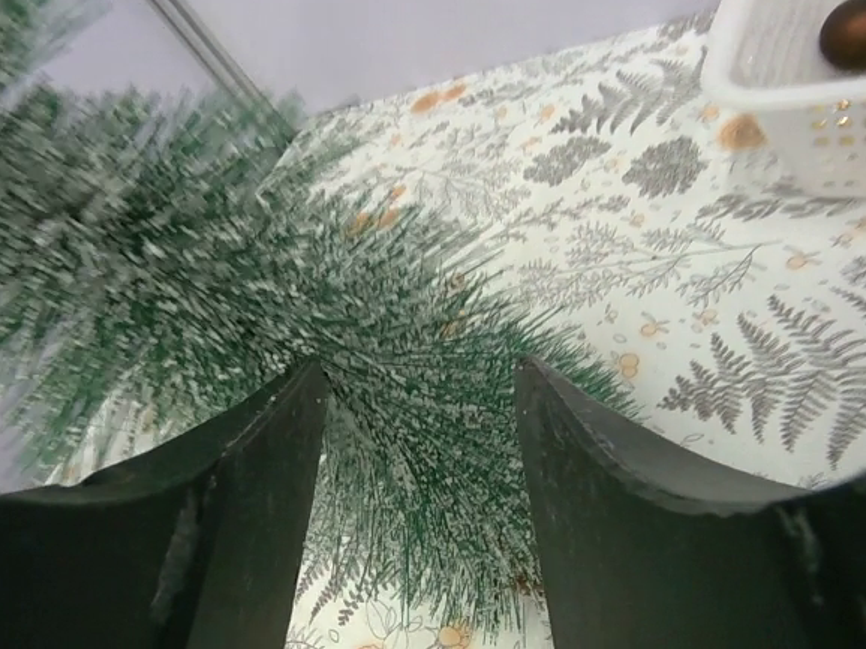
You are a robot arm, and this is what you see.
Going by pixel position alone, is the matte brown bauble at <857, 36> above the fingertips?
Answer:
yes
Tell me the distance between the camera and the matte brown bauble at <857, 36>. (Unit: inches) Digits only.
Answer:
14.2
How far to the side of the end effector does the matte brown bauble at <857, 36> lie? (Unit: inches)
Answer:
10.7 to the right
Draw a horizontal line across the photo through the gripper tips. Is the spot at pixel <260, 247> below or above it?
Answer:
above
